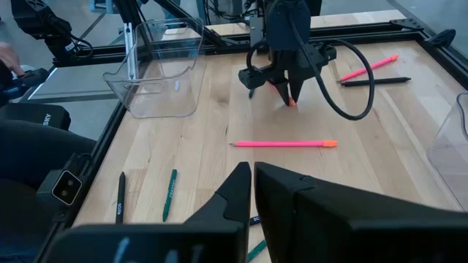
### To remove the black pen located at (121, 196) from the shot by discarding one half, left or right, which half goes?
left

### Which side, right or left, should the arm veer to deliberately nudge the black pen located at (121, 196)?
left

